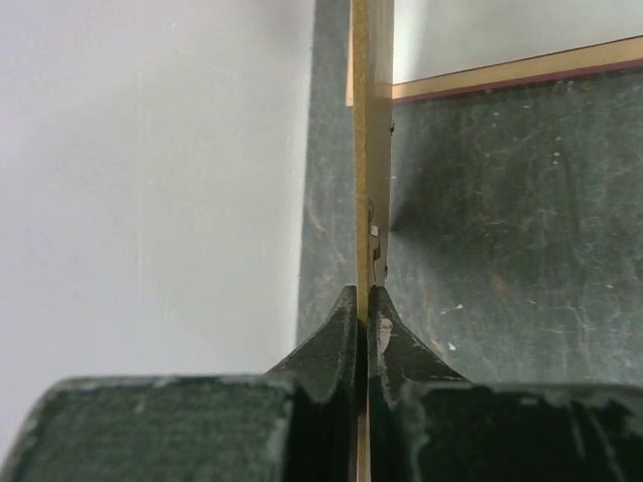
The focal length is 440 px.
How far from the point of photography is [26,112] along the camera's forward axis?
53.1 centimetres

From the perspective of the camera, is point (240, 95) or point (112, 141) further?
point (240, 95)

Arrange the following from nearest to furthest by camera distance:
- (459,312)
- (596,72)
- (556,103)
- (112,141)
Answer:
(596,72) → (556,103) → (459,312) → (112,141)

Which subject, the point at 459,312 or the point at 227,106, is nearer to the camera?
the point at 459,312

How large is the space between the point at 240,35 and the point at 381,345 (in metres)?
0.65

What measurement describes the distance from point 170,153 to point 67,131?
11.8 centimetres

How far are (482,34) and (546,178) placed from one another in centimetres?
16.3

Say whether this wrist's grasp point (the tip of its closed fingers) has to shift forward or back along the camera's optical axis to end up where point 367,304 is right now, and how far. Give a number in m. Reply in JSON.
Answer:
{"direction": "back", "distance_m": 0.028}

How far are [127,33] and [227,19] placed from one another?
0.448 ft

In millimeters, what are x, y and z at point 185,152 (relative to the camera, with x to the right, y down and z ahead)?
(-187, -124, 629)

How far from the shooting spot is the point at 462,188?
0.45m

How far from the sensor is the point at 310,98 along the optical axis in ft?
2.23

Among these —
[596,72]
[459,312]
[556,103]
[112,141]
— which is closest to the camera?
[596,72]

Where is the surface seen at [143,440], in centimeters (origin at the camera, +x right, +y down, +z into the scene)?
(-1.3, 1.5, 3.3)

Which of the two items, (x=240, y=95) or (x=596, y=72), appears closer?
(x=596, y=72)

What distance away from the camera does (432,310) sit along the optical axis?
0.49 meters

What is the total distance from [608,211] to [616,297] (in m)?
0.07

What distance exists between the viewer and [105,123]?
0.57m

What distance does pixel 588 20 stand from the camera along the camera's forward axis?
1.101 ft

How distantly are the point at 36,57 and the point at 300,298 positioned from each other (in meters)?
0.46

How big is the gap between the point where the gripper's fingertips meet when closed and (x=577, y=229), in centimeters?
28.9

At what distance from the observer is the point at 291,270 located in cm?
74.5

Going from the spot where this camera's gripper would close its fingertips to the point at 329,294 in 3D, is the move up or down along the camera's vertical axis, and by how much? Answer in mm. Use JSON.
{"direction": "down", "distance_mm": 62}

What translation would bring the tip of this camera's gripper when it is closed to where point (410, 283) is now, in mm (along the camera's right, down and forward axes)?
(93, 32, 368)

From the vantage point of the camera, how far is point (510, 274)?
405 millimetres

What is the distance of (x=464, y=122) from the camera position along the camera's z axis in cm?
44.2

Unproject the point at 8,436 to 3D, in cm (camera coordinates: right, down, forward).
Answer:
(-38.0, 24.0, 57.3)
